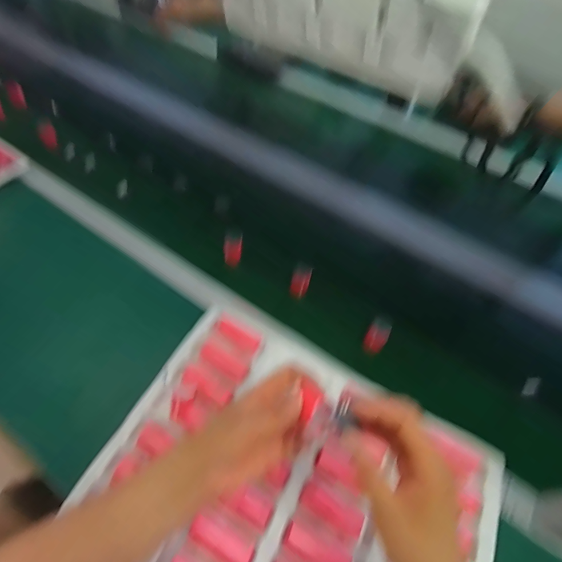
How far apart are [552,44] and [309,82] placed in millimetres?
960

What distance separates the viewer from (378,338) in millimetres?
598

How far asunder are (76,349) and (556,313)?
96.9 cm

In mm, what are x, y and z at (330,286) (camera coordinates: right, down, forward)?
(131, 12, 987)

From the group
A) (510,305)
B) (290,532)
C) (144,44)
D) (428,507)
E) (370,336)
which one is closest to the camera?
(428,507)

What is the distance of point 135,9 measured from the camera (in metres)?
1.330

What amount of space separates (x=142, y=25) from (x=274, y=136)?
0.701m

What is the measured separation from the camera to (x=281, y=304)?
0.993 m

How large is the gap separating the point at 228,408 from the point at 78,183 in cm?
63.8

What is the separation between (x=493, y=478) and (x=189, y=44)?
54.25 inches

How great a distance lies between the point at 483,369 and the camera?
0.747 m

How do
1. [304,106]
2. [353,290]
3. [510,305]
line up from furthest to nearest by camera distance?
1. [304,106]
2. [353,290]
3. [510,305]

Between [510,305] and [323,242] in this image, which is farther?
[323,242]

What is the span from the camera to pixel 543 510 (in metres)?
0.464

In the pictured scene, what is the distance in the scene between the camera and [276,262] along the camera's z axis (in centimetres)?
99.1

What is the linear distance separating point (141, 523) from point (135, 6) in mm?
1665

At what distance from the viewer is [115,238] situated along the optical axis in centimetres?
80.0

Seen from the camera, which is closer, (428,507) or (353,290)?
(428,507)

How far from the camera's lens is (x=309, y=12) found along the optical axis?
22.0cm

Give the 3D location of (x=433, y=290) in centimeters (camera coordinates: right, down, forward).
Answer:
(35.8, 2.0, 88.0)

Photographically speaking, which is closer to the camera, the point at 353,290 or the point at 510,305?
the point at 510,305

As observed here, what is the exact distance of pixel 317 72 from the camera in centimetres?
103.0

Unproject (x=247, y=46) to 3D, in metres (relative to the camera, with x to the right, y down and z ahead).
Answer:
(-0.103, -0.731, 1.091)
